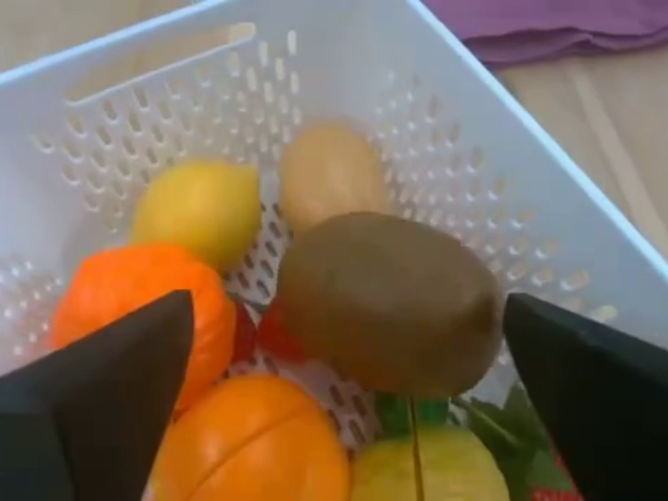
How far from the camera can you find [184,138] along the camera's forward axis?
6.33 inches

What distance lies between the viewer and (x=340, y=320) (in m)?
0.133

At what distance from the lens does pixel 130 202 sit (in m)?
0.167

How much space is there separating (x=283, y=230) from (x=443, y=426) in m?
0.097

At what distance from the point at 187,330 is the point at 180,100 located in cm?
8.6

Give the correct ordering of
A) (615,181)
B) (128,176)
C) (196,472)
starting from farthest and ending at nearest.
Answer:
(615,181) → (128,176) → (196,472)

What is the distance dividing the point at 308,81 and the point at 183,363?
0.383 feet

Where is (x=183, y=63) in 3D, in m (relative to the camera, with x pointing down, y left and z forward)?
(-0.060, 0.049, 0.142)

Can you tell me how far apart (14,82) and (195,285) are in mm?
75

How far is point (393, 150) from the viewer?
0.174 meters

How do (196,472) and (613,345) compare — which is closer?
(613,345)

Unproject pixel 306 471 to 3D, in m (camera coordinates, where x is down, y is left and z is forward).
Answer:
(0.059, 0.007, 0.121)

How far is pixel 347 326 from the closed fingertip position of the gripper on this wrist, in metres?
0.023

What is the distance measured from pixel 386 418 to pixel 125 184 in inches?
4.90

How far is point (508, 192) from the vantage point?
0.137 meters

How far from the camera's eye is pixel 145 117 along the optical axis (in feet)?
0.483

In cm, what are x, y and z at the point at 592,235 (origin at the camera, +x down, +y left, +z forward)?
(-0.4, -6.4, 11.8)

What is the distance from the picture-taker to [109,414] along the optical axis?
0.070 m

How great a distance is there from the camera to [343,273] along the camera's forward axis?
13.3cm

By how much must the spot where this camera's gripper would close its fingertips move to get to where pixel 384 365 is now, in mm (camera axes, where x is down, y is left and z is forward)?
(15, -12, 23)

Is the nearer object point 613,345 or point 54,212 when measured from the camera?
point 613,345

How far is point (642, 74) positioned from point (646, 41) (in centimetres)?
1.9

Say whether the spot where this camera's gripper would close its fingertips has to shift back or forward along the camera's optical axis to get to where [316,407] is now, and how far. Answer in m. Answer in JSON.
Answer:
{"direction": "forward", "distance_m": 0.026}

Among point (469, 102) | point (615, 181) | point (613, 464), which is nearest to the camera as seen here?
point (613, 464)

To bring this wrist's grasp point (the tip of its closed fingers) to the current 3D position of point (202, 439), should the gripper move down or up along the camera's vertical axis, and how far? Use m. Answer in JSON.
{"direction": "down", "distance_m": 0.032}

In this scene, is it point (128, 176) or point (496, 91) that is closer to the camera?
point (496, 91)

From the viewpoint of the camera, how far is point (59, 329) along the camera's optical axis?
124 millimetres
